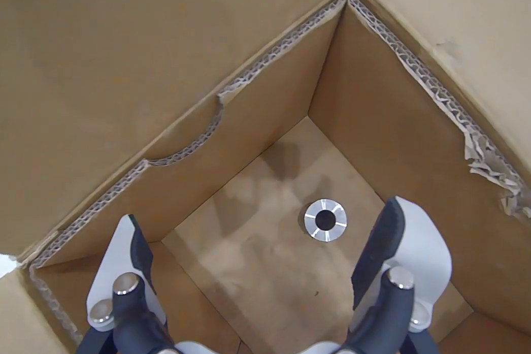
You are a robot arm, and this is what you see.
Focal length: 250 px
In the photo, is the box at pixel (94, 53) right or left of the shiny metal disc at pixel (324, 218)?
left
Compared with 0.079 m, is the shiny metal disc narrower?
yes
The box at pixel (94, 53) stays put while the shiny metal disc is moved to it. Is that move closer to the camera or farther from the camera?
closer
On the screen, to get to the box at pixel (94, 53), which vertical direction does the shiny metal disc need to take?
up
